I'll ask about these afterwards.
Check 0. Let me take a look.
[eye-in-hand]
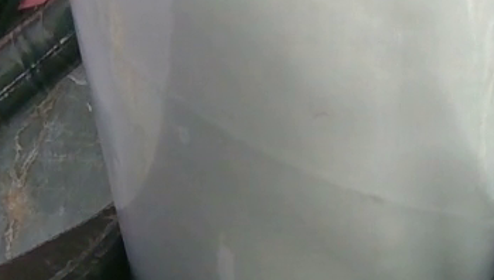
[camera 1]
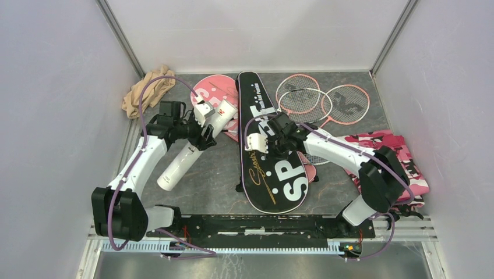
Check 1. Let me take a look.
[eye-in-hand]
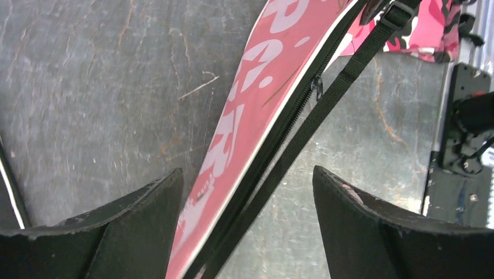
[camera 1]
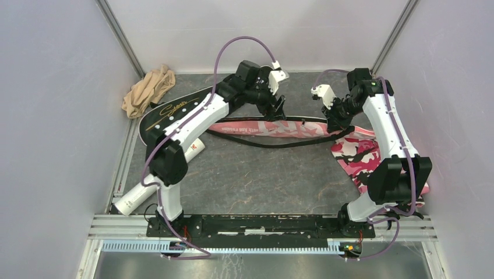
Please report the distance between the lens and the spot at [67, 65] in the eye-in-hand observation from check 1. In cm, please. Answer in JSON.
{"result_cm": 34.6}
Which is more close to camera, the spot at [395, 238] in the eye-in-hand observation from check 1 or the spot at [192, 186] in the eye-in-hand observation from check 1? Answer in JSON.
{"result": "spot at [395, 238] in the eye-in-hand observation from check 1"}
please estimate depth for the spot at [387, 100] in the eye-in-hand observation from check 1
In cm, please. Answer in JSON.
{"result_cm": 42.0}
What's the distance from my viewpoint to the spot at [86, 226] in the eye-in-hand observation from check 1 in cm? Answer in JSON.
{"result_cm": 6.8}
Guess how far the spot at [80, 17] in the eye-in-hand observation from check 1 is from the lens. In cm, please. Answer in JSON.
{"result_cm": 36.0}
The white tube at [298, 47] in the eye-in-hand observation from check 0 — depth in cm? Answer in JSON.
{"result_cm": 6.1}
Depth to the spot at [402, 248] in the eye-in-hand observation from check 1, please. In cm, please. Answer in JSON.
{"result_cm": 6.1}
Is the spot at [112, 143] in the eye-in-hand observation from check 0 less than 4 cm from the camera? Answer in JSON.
{"result": false}
